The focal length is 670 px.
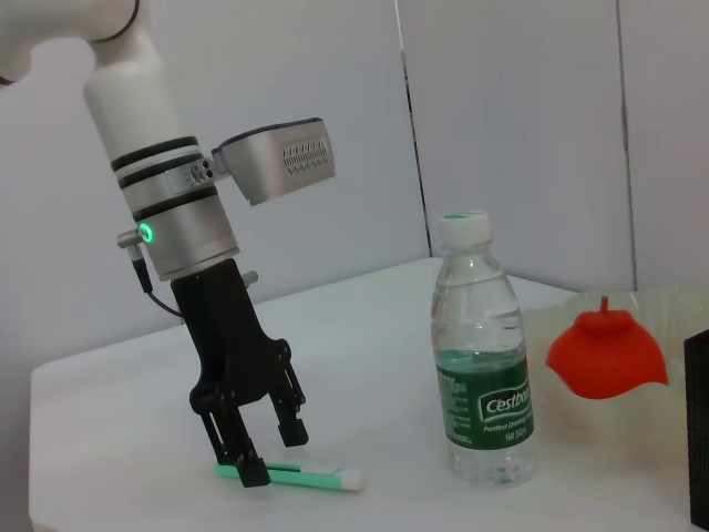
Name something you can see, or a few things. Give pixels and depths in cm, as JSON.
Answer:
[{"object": "bottle", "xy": [482, 378], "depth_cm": 41.8}]

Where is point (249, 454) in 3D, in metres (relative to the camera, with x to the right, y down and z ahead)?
(-0.074, 0.124, 0.444)

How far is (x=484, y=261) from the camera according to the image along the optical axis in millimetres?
420

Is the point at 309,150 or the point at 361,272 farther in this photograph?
the point at 361,272

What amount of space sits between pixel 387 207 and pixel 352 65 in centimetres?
21.5

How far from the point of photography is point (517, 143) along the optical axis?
0.83m

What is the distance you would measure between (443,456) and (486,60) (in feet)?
1.76

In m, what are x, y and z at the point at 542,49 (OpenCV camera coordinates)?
(0.202, -0.244, 0.756)

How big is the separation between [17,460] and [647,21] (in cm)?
90.0

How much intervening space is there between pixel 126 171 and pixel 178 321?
569mm

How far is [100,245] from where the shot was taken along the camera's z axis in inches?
35.14

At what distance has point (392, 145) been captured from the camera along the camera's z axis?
40.02 inches

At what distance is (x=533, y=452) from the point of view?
1.468 feet

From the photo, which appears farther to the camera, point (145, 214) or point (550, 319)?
point (550, 319)

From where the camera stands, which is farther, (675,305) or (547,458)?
(675,305)

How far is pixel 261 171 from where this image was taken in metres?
0.41

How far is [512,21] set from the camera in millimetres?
785

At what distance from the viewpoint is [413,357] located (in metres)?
0.68
